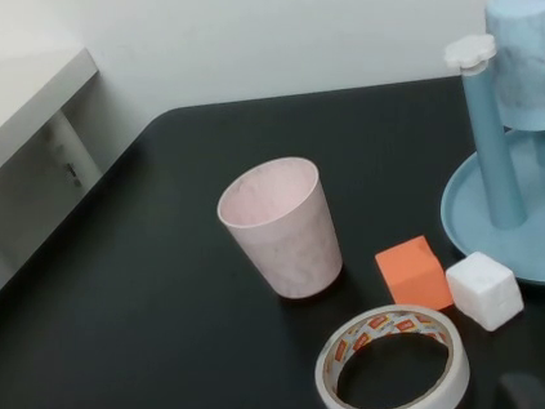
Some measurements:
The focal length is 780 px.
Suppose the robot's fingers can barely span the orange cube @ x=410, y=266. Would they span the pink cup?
no
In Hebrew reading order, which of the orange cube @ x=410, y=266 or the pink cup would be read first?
the orange cube
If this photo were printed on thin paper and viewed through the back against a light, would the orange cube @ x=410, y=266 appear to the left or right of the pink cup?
left
